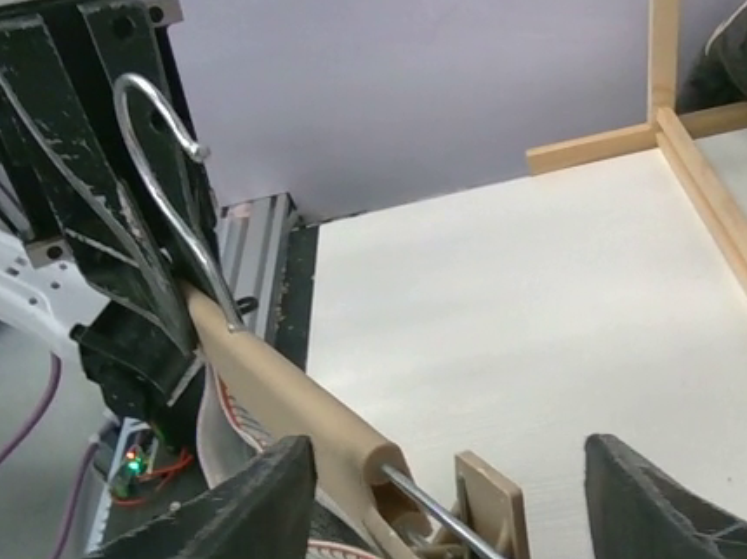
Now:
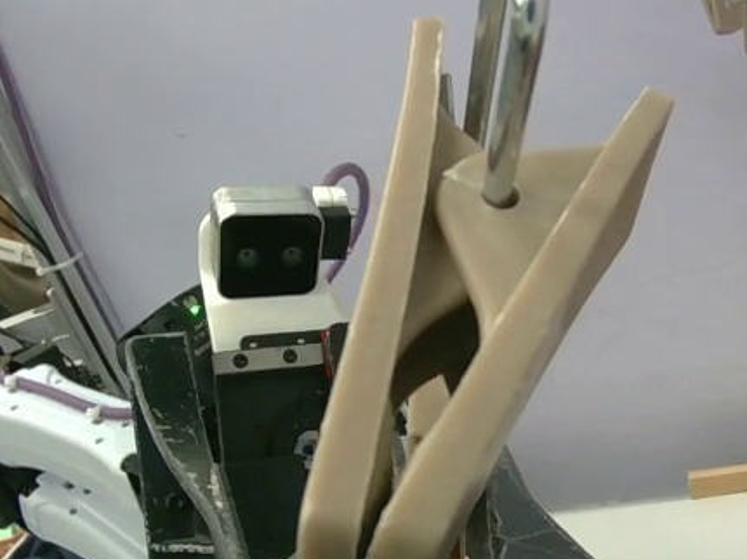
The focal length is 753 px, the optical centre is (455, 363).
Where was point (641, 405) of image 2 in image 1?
[480, 87]
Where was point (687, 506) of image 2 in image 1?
[525, 183]
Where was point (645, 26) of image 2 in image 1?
out of view
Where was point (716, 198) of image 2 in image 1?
out of view
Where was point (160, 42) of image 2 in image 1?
out of view
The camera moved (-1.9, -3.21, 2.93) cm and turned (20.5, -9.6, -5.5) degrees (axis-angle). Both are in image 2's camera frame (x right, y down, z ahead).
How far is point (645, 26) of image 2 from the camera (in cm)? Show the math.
In image 1: out of view, so can't triangulate
Depth by eye ≈ 59.1 cm
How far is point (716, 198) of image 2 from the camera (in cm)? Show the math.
In image 1: out of view, so can't triangulate
Depth by eye ≈ 64.9 cm
